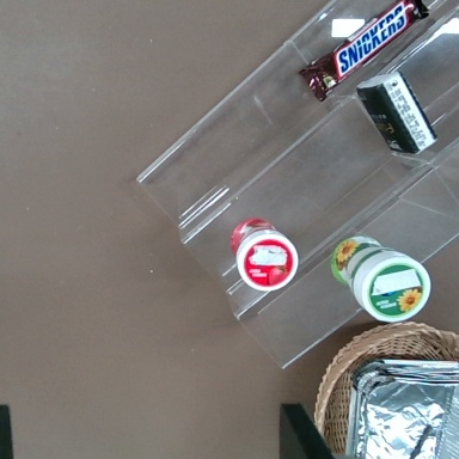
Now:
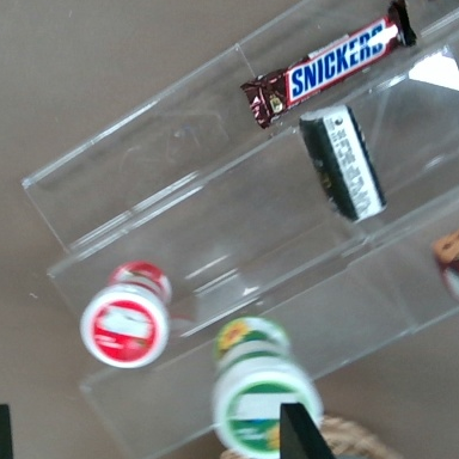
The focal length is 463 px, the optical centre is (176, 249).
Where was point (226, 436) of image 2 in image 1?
[369, 310]
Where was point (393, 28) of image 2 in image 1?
[410, 6]
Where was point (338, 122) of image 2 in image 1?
[394, 84]
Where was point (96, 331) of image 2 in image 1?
[249, 267]
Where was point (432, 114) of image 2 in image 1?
[447, 65]
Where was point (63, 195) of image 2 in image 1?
[166, 184]
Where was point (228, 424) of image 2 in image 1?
[370, 300]
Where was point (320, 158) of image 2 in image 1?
[383, 112]
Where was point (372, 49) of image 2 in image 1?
[397, 25]
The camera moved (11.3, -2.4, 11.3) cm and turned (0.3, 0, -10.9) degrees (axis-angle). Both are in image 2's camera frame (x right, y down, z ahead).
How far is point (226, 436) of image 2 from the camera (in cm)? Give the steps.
Match in image 1: (369, 310)
Lens distortion: small
With the camera's turn undone = (369, 310) rotated by (-0.3, 0, 10.9) degrees = (354, 348)
Shift in x = 354 - 226 = 128 px
Pixels from centre = 354 - 176 = 178 px
Depth = (focal length * move right - pixels from centre * move ahead) / shift = (463 * 11.3 - 178 * 11.3) / 128 = (5231.9 - 2011.4) / 128 = 3220.5 / 128 = 25.2 cm
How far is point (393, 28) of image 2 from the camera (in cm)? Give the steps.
Match in image 1: (410, 6)
Lens distortion: small
With the camera's turn undone = (410, 6) rotated by (-0.3, 0, 10.9) degrees = (451, 58)
Shift in x = 451 - 393 = 58 px
Pixels from centre = 451 - 176 = 275 px
Depth = (focal length * move right - pixels from centre * move ahead) / shift = (463 * 11.3 - 275 * 11.3) / 58 = (5231.9 - 3107.5) / 58 = 2124.4 / 58 = 36.6 cm
